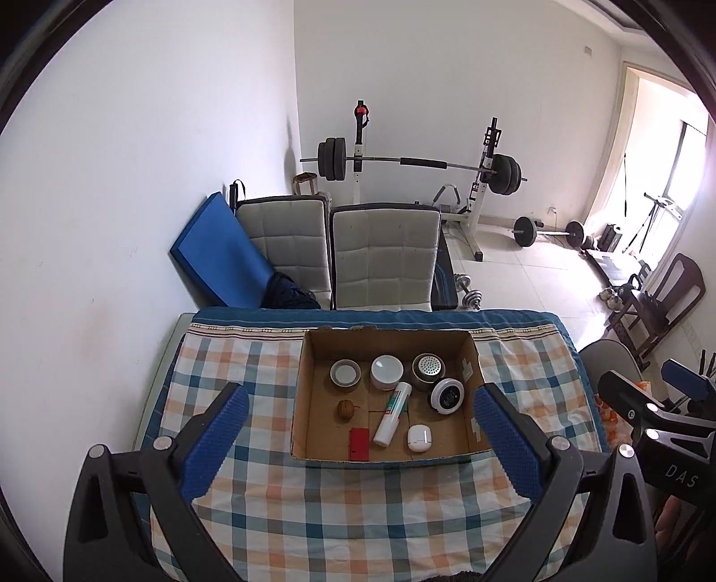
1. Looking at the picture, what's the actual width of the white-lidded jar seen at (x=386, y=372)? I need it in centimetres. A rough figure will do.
6 centimetres
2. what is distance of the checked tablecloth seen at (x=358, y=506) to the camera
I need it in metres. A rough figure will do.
0.36 metres
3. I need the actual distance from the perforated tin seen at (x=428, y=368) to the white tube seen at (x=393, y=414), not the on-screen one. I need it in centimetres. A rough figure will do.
11 centimetres
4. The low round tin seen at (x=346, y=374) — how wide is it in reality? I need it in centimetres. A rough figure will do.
6 centimetres
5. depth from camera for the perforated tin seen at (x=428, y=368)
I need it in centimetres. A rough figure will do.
48 centimetres
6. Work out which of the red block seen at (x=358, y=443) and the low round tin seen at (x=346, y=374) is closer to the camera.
the red block
